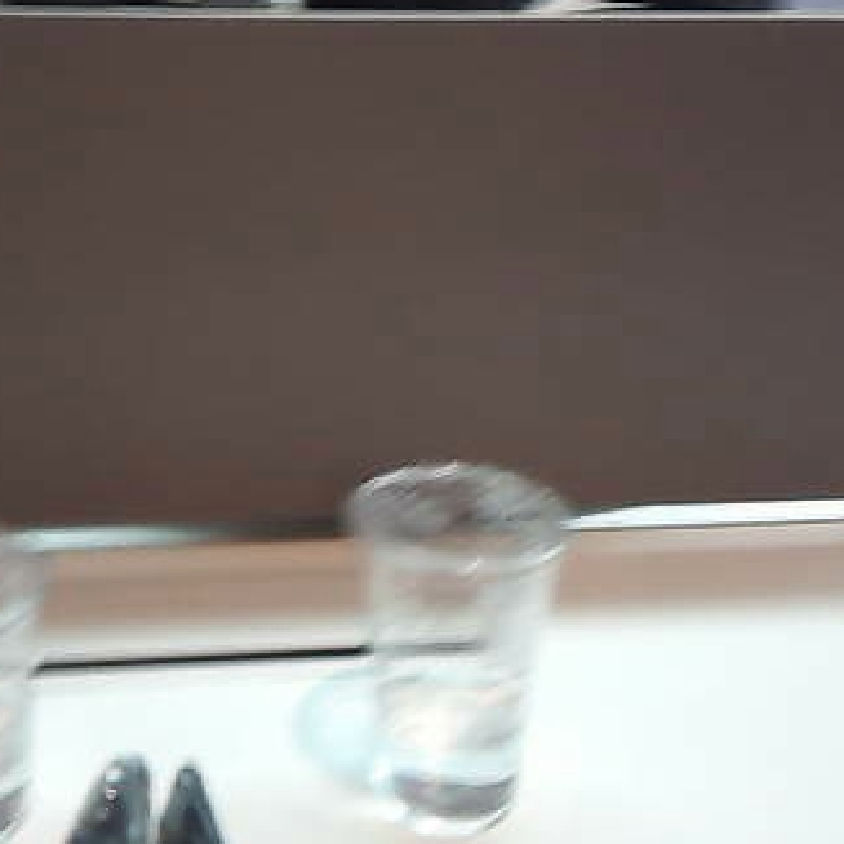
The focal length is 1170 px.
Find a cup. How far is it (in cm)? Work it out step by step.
Position in the image: (465, 540)
Opposite edges: (455, 463), (455, 834)
Apparent span = 834 - 463 = 371 px
Physical span ~ 16.4 cm
Distance = focal length * physical span / apparent span = 1170 * 16.4 / 371 = 51.7 cm
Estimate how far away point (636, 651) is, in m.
0.665
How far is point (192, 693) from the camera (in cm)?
62.3
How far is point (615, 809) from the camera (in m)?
0.541
